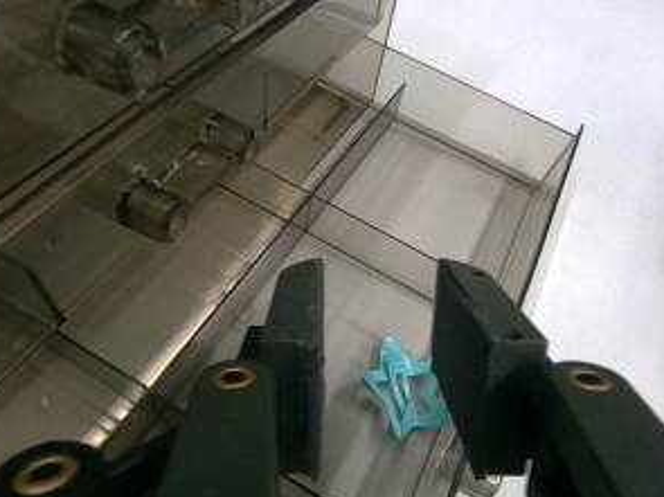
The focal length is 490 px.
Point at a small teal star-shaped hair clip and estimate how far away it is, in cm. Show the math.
Pixel: (399, 369)
Opposite edges: (386, 338), (415, 425)
Size in pixels = √((415 − 386)² + (425 − 338)²) = 92 px
Actual size ≈ 2.5 cm
Distance from the camera = focal length × actual size ÷ size in pixels = 490 × 2.5 ÷ 92 = 13.3 cm
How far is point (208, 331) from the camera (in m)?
0.132
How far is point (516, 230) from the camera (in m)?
0.177
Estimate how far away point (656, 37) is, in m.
0.282
